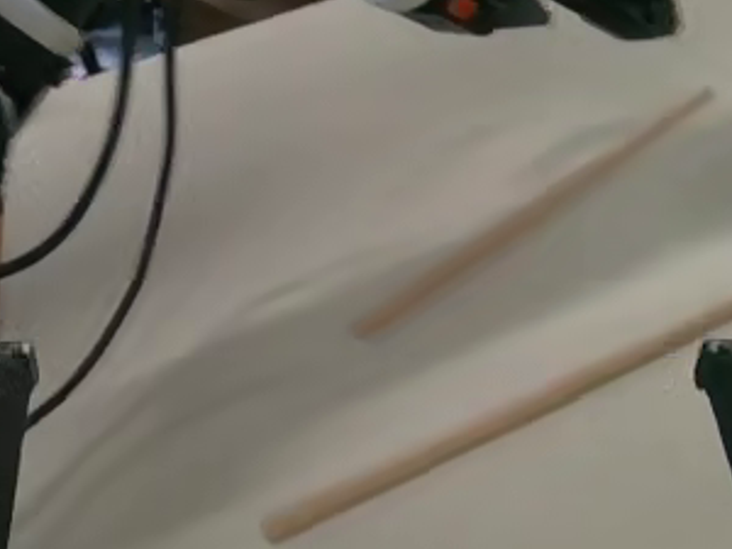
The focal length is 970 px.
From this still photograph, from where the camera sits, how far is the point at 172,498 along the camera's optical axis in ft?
1.098

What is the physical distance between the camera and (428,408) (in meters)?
0.353

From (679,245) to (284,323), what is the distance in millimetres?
162

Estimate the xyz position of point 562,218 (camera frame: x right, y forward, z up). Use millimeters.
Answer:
(84, 439, 24)

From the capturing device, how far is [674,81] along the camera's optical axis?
0.523 m

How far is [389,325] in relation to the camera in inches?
15.57

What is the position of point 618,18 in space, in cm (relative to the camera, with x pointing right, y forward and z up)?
(10.9, 44.5, 11.2)

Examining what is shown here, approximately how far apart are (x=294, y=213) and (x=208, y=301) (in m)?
0.073

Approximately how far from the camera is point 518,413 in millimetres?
344

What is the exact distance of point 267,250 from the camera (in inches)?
17.84

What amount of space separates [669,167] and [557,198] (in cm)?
5.3

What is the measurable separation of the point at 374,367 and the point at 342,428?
0.113 feet

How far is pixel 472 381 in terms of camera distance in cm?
36.1

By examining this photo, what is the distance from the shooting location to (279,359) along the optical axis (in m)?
0.388

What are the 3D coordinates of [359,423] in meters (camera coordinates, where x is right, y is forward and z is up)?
(-0.003, 0.352, -0.054)

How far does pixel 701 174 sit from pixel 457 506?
0.213m

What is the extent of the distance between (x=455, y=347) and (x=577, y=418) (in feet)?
0.192

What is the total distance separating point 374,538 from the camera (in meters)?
0.309

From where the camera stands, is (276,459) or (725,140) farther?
(725,140)
